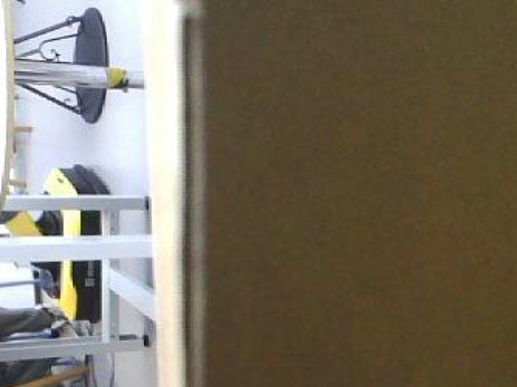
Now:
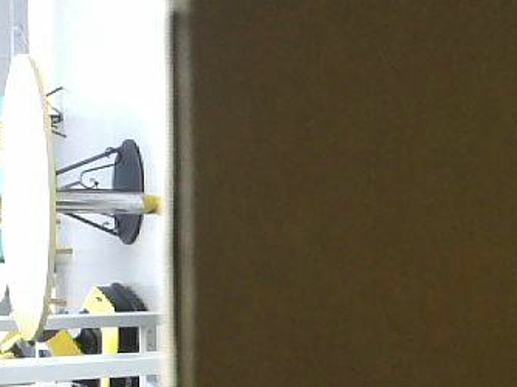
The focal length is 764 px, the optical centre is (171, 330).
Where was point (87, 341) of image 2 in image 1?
[47, 223]
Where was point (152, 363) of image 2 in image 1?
[115, 247]
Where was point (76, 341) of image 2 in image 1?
[36, 223]
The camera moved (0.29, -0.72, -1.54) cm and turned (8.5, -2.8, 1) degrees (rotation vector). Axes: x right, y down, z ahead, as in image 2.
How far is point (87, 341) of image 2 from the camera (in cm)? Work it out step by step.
Same point in image 1: (47, 223)
Lens distortion: small
Without the rotation = (47, 223) rotated by (-8.5, 2.8, -1) degrees = (85, 339)
Shift in x = 85 − 87 = -2 px, too small to triangulate
Estimated depth ≈ 323.1 cm
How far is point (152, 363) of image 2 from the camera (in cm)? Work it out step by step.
Same point in image 1: (115, 247)
Lens distortion: small
Without the rotation = (115, 247) rotated by (-8.5, 2.8, -1) degrees = (152, 361)
Shift in y = 361 − 363 = -2 px, too small to triangulate
Estimated depth ≈ 177.2 cm
